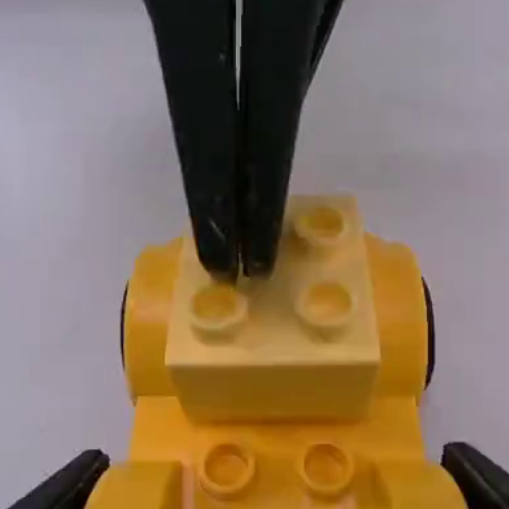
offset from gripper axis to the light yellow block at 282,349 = right 0.001 m, up 0.030 m
